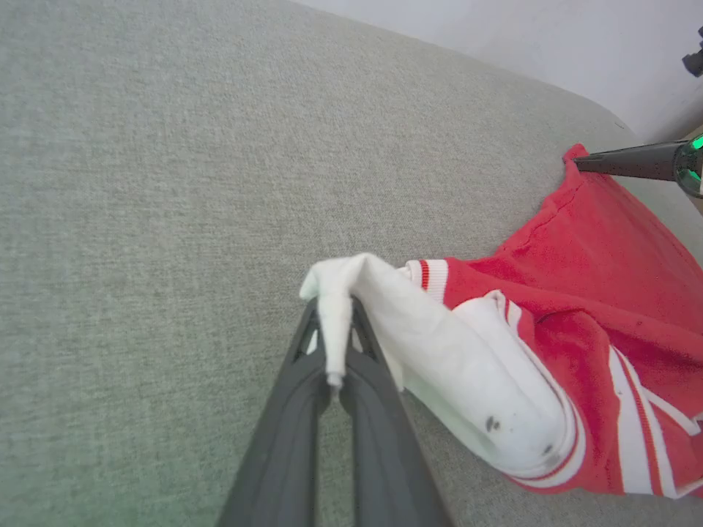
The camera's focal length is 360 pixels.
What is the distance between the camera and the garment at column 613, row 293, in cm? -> 21.4 cm
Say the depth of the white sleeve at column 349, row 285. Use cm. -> 9.4 cm
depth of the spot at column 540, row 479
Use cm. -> 10.7 cm
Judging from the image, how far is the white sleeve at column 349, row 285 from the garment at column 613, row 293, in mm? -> 197 mm
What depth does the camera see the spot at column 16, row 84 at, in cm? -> 13.5 cm
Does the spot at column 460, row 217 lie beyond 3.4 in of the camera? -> yes
